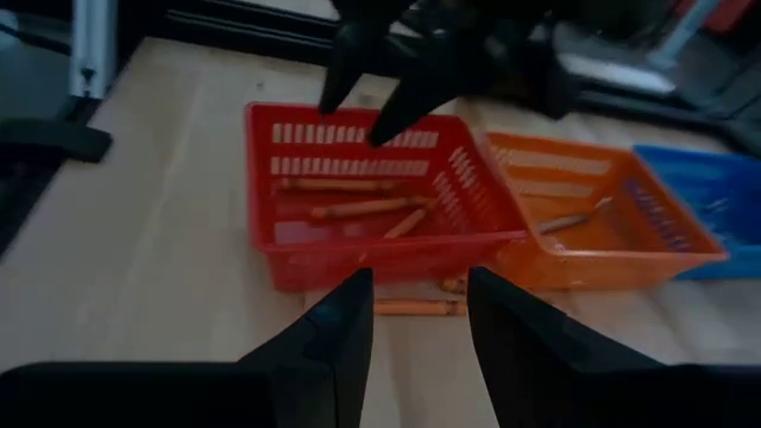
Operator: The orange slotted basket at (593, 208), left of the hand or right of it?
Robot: right
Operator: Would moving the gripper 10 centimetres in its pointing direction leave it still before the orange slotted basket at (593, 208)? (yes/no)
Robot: yes
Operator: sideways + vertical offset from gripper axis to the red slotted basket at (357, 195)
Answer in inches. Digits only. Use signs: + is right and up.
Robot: (-1.2, -1.2)
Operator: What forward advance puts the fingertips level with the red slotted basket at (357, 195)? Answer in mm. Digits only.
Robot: 174
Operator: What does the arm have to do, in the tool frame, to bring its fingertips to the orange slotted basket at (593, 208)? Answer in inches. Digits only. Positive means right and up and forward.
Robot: (6.9, -2.3, 8.9)
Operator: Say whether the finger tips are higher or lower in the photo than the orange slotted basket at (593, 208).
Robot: lower
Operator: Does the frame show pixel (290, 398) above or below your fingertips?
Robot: below
